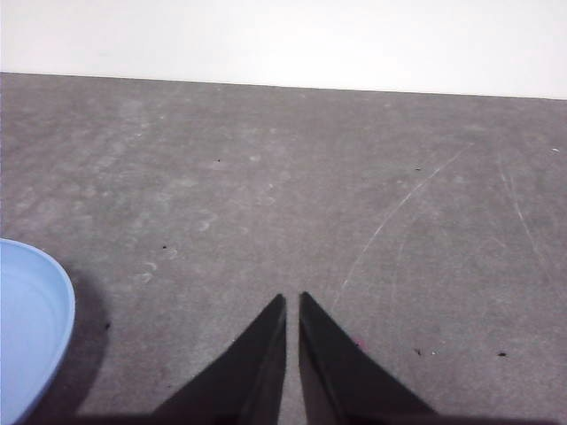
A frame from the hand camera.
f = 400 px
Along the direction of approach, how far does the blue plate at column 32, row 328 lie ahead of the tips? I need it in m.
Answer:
0.104 m
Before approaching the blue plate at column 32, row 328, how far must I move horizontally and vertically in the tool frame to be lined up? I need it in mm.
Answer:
163 mm to the left; 87 mm down
